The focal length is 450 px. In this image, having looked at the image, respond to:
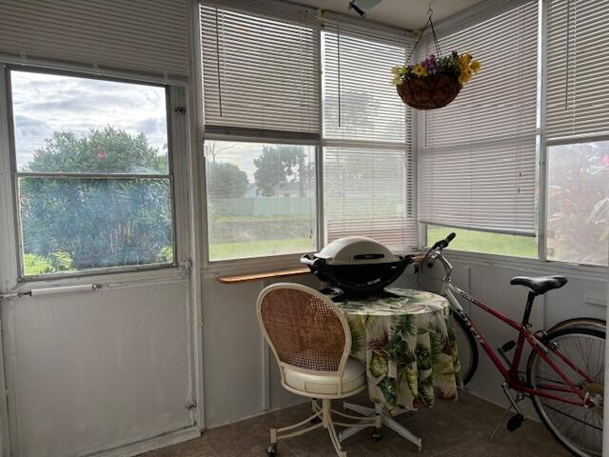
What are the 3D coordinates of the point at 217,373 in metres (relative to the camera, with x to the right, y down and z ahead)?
(-0.55, 0.92, 2.87)

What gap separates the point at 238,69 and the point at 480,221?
6.34ft

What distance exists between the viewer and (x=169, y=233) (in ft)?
8.85

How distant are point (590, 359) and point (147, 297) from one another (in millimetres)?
2550

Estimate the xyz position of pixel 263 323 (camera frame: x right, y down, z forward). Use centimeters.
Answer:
(-22, 49, 235)

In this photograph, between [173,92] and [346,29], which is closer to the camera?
[173,92]

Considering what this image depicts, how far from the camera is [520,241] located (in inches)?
115

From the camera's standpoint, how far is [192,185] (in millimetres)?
2693

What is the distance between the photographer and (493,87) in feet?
9.99

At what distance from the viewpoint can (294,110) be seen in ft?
10.1

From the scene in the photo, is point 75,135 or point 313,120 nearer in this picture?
point 75,135

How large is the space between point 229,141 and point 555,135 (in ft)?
6.50

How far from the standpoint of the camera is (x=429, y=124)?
3.55 m

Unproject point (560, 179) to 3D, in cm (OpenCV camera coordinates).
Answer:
(153, -29, 268)

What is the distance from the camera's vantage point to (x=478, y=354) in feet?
10.4

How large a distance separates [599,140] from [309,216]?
1.79 meters

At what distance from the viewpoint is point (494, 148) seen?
306 centimetres

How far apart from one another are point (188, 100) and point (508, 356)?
8.60 ft

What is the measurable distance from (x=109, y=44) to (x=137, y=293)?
138 centimetres

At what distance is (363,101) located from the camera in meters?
3.39
